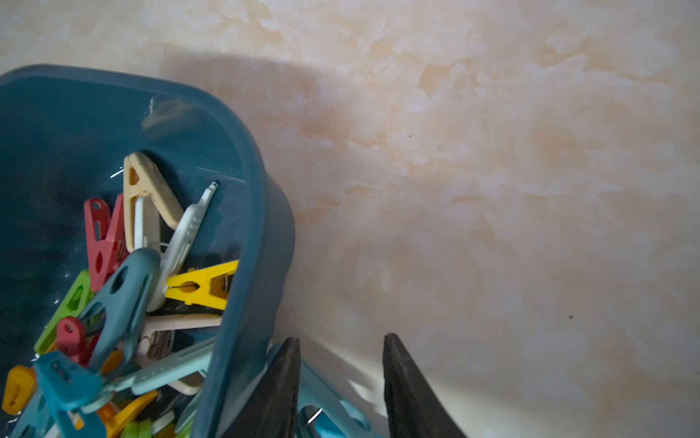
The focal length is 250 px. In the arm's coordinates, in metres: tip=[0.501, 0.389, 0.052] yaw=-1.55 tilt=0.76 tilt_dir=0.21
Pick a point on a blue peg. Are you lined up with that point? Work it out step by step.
Blue peg: pixel (334, 409)
Spot straight below the gripper: (356, 338)
Error right in the image: about -0.009 m
Error up in the image: about -0.026 m
Image right, in the arm's axes = (cos(yaw), sin(yaw)) = (cos(-1.55), sin(-1.55)) = (0.021, -1.000)
Image up, in the arm's axes = (-sin(yaw), cos(yaw)) = (1.000, 0.021)
Move = error right * image right + error up * image up = -0.009 * (0.021, -1.000) + (-0.026) * (1.000, 0.021) = (-0.026, 0.008) m
Target = tip + move = (0.501, 0.389) + (-0.026, 0.008) = (0.475, 0.397) m
Distance to move = sqrt((-0.026)^2 + 0.008^2) = 0.027 m
Lined up (within 0.02 m)? 0.027 >= 0.02, so no
